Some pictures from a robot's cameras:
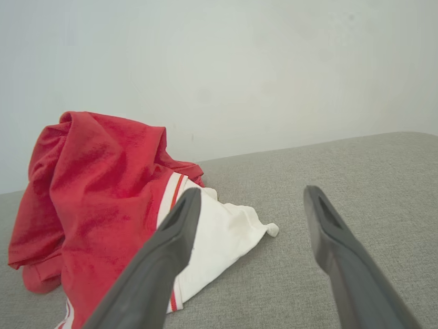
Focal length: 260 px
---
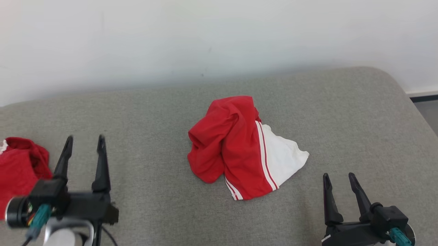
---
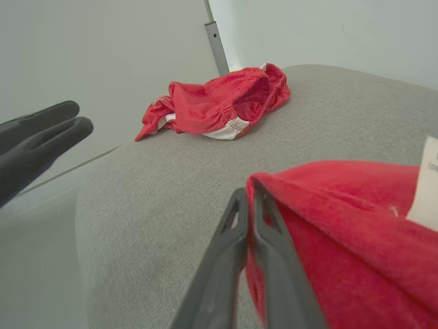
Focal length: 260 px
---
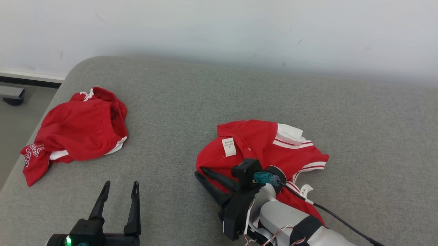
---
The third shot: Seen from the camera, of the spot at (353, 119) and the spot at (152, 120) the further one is the spot at (152, 120).
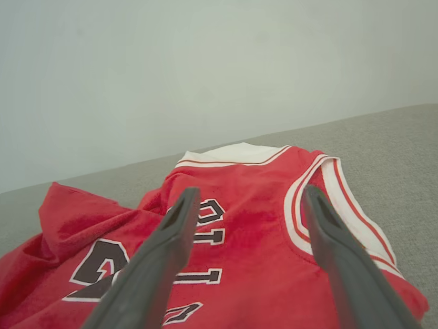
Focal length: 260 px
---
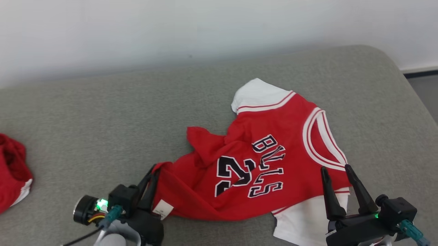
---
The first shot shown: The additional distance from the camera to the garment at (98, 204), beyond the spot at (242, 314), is 4.8 centimetres.
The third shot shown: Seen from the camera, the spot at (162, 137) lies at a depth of 44.3 centimetres.
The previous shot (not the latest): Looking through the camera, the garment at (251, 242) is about 21.9 centimetres away.
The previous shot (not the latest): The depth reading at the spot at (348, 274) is 6.4 centimetres.
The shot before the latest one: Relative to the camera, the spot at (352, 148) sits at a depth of 32.2 centimetres.
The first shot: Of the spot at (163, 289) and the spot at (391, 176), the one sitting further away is the spot at (391, 176).
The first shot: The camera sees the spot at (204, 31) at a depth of 56.8 centimetres.
